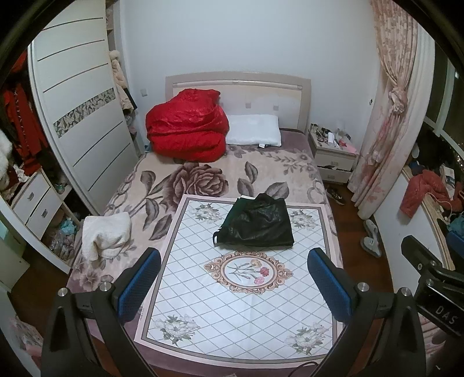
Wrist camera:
Q: Someone sharing the camera's viewpoint is told to glance toward the white fluffy garment at column 104, row 232. With 12 o'clock straight ahead, should they glance nearer 9 o'clock or 3 o'clock? Answer in JSON.
A: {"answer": "9 o'clock"}
Q: If a marble started at the white fluffy garment at column 104, row 232 and rolled straight toward the right edge of the photo, would it cross the photo's centre line? Answer in JSON.
A: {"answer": "yes"}
